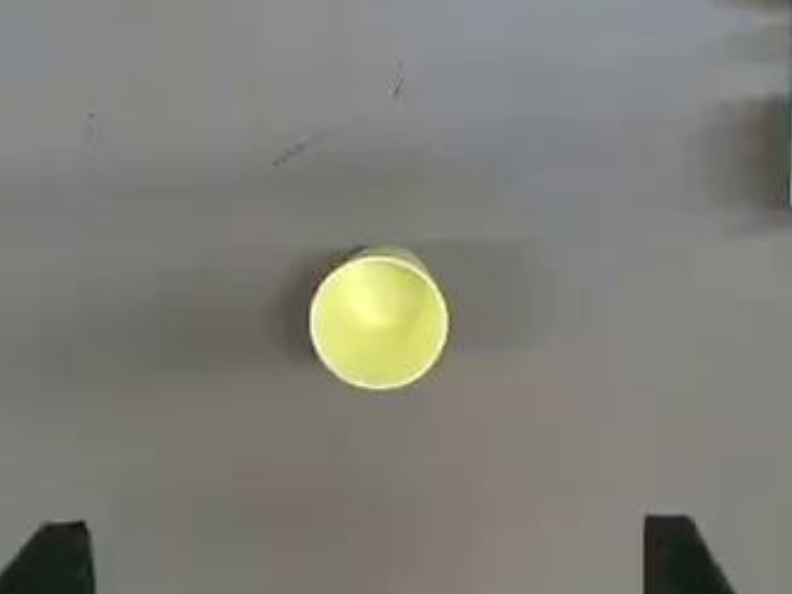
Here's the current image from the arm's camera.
How far ahead, along the approach direction, is the yellow IKEA cup near (x=377, y=319) from the gripper fingers in m? Digits only.
0.399

